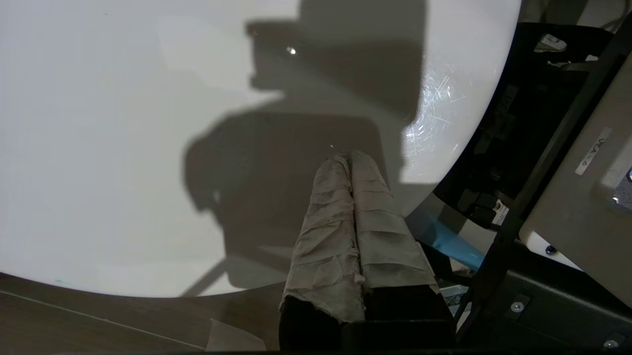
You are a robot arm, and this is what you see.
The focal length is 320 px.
Need the closer of the point at [560, 209] and the point at [20, 338] to the camera.
the point at [560, 209]
Which object has the greater depth, the point at [545, 230] or the point at [121, 317]?
the point at [121, 317]
How far into the scene is the point at [66, 324], counting from the camera? Roughly is fine.
50 cm
Which one is more in the foreground, the point at [195, 326] or the point at [480, 150]?
the point at [480, 150]
Taking depth into account, what's the distance between the point at [545, 230] and the point at [66, 324]? Roughly is fine.
67 cm
Could you tell me how far apart the point at [480, 150] and the point at [121, 317] really are? Roughly is fine.
66 cm
Calculate the distance from the point at [20, 338] to the point at [195, 326]. Roughly is fine.
25 cm
